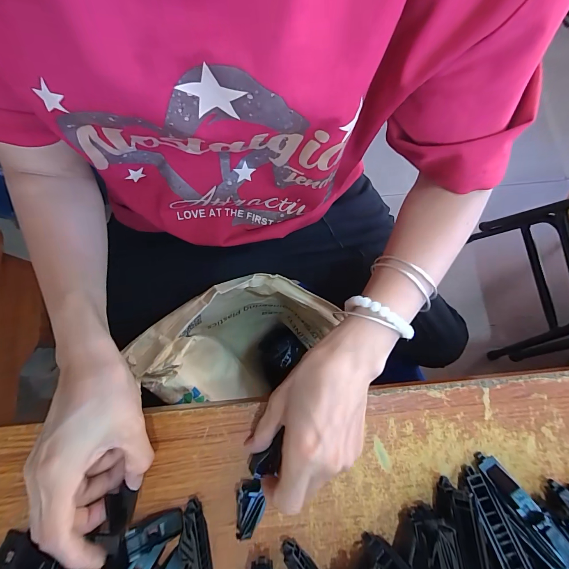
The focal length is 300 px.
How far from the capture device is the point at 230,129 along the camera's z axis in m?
0.212

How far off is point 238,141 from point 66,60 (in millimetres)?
107

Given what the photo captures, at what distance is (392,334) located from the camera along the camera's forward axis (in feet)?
0.781

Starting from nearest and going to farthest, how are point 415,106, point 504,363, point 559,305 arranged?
point 415,106
point 559,305
point 504,363

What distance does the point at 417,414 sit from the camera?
26.2 centimetres

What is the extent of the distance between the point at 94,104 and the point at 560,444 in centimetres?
43.3

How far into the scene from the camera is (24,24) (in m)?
0.146

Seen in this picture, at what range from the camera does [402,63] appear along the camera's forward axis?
0.605ft

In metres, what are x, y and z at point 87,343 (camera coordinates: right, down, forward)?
(-0.144, 0.043, 0.221)

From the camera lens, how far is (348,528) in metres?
0.244

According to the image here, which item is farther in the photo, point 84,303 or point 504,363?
point 504,363

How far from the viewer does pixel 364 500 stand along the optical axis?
24.8 centimetres

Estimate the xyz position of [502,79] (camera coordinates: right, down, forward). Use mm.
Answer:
(130, -123, 180)

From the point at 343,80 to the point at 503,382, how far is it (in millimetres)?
277

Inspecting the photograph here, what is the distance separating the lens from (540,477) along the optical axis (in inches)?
9.91

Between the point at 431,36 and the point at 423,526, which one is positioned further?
the point at 423,526

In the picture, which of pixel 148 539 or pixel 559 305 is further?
pixel 559 305

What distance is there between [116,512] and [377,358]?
222mm

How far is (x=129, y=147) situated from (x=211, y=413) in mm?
241

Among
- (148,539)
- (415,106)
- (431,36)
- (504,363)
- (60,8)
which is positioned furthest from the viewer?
(504,363)

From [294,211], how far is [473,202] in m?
0.172

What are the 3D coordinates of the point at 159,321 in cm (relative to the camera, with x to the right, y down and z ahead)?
(-16.0, 4.7, 38.7)

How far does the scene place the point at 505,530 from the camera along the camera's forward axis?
225 mm
